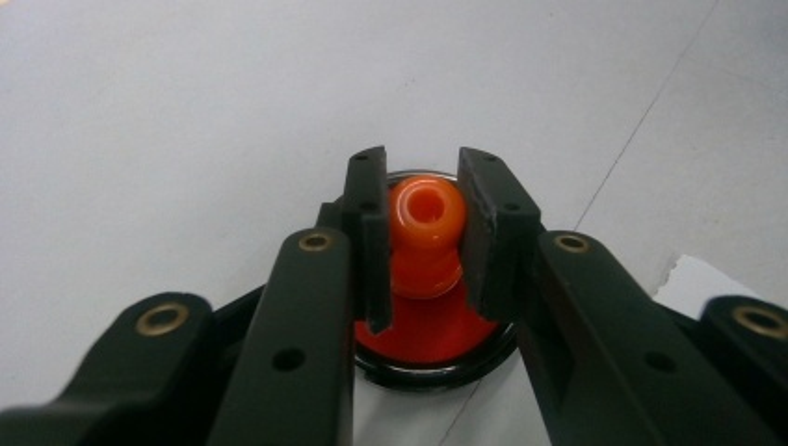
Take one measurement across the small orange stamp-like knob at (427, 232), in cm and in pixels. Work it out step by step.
Real size ≈ 3.1 cm
Endpoints: (426, 175), (429, 296)
Size in pixels = sqrt((429 - 426)^2 + (296 - 175)^2) = 121 px
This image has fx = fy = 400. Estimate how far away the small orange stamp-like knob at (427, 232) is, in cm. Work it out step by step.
Depth = focal length * real size / size in pixels = 400 * 3.1 / 121 = 10.2 cm
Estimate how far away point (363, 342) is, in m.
0.107
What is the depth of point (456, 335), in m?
0.107
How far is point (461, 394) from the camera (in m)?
0.111
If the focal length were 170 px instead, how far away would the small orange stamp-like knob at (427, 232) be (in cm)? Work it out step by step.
Depth = focal length * real size / size in pixels = 170 * 3.1 / 121 = 4.4 cm
